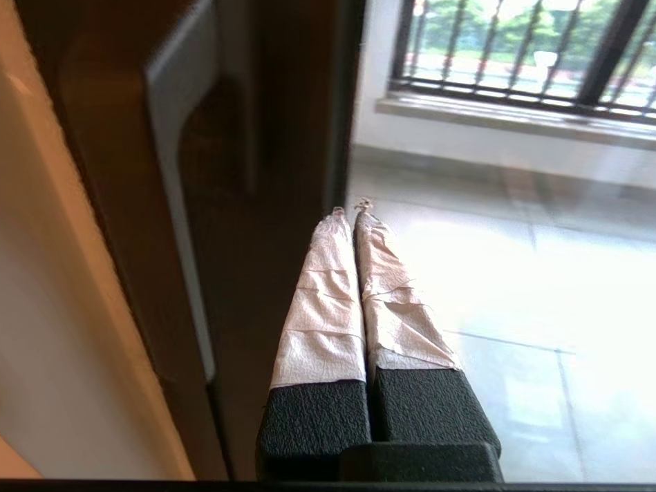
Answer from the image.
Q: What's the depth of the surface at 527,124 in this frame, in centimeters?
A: The camera is 192.7 cm from the surface at 527,124.
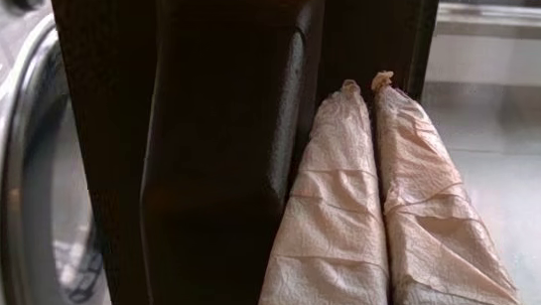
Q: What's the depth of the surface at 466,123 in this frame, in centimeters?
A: The camera is 203.8 cm from the surface at 466,123.
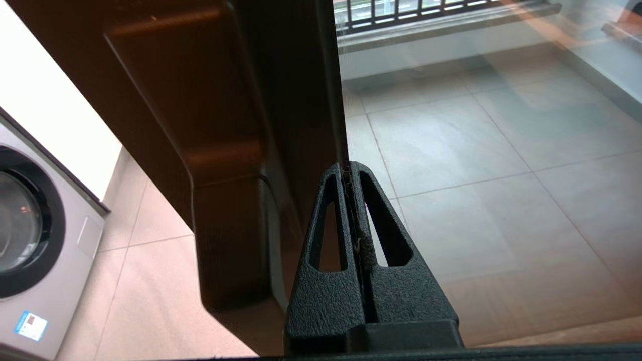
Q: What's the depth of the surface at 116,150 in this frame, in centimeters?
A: The camera is 171.1 cm from the surface at 116,150.
